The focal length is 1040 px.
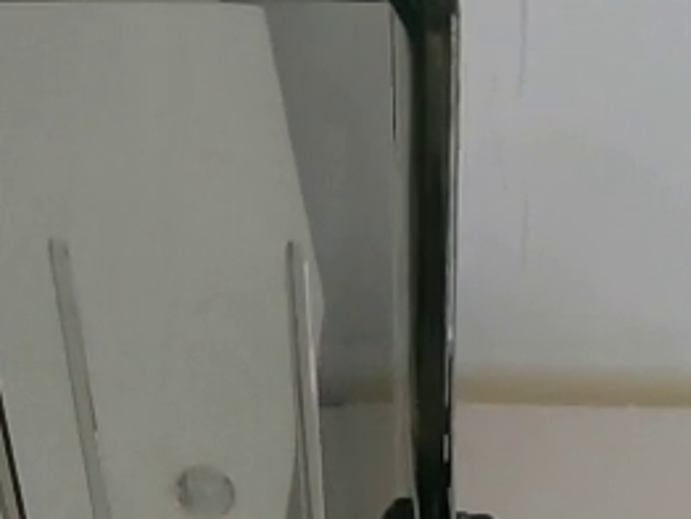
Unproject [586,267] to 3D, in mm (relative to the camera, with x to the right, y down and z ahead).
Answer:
(190, 6, 805)

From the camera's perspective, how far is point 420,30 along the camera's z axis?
9.7 cm

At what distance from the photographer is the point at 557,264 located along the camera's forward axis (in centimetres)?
81.0

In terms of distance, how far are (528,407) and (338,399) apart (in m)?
0.776

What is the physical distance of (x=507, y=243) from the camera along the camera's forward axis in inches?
31.51

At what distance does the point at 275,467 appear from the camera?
0.607 feet

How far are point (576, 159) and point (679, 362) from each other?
0.246m

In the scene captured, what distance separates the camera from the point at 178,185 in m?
0.168

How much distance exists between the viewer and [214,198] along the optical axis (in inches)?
6.62

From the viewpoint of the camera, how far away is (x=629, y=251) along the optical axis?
2.576 feet

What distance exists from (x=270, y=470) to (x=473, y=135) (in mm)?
565

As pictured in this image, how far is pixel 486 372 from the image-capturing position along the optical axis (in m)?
0.920

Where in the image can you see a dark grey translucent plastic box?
[431,204]

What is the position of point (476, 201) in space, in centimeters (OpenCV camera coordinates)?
(9.8, -4.2, 77.2)

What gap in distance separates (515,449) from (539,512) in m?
0.065
